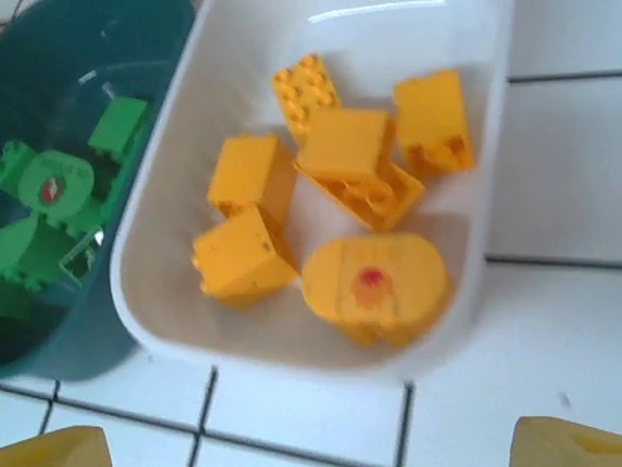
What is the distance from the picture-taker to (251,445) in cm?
27.6

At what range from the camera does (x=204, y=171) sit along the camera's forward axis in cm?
31.8

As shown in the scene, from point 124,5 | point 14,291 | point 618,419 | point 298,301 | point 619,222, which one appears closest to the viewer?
point 618,419

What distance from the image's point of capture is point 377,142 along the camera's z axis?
271mm

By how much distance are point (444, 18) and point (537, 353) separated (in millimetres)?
191

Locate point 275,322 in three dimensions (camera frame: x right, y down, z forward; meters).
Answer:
(-0.018, 0.044, 0.295)

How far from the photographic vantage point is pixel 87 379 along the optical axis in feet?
1.007

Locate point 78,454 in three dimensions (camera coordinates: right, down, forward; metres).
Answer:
(-0.032, 0.031, 0.081)

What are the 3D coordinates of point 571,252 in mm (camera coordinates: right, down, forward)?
(114, 8, 261)

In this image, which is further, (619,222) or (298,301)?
(298,301)

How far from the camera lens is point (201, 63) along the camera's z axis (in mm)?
315

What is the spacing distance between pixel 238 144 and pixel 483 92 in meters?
0.130

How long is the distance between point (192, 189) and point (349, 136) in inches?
3.50

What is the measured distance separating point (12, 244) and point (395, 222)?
0.225 m

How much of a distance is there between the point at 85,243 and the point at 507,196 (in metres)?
0.222

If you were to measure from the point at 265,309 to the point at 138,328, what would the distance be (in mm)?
74

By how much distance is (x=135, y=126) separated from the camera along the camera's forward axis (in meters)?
0.371

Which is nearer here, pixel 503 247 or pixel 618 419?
pixel 618 419

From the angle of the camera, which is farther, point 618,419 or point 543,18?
point 543,18

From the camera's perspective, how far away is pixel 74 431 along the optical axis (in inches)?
3.32

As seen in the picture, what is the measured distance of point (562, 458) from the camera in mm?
76

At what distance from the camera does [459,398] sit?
0.252m

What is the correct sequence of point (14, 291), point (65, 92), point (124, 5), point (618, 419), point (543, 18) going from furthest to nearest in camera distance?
1. point (65, 92)
2. point (124, 5)
3. point (14, 291)
4. point (543, 18)
5. point (618, 419)
